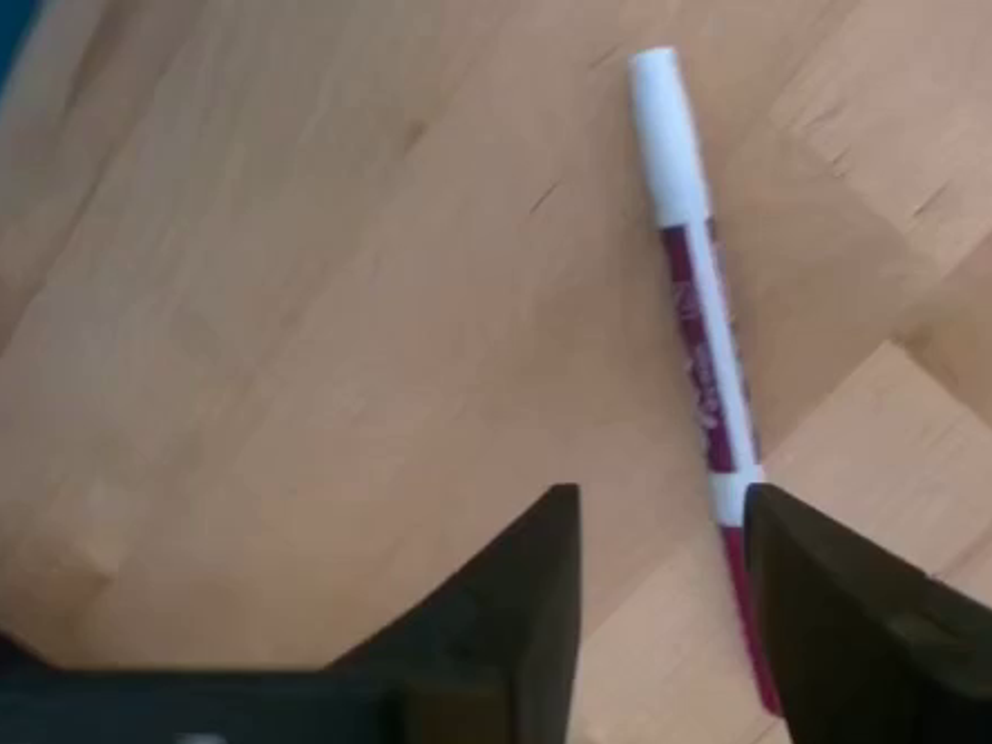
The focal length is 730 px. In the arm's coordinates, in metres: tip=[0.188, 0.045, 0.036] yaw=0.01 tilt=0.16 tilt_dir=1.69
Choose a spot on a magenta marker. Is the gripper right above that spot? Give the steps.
Magenta marker: at (695, 358)
Where the gripper would land: (640, 443)
Offset right in the image ≈ 0.010 m
Offset up in the image ≈ 0.019 m
Image right, in the arm's axes = (cos(yaw), sin(yaw)) = (cos(0.01), sin(0.01)) = (1.000, 0.010)
Image up, in the arm's axes = (-sin(yaw), cos(yaw)) = (-0.010, 1.000)
Move = offset right × image right + offset up × image up = 0.010 × (1.000, 0.010) + 0.019 × (-0.010, 1.000) = (0.010, 0.019) m
Goal = tip + move = (0.188, 0.045) + (0.010, 0.019) = (0.198, 0.064) m
Length of the move = √(0.010² + 0.019²) = 0.021 m
Lined up (within 0.02 m)? 0.021 ≥ 0.02, so no
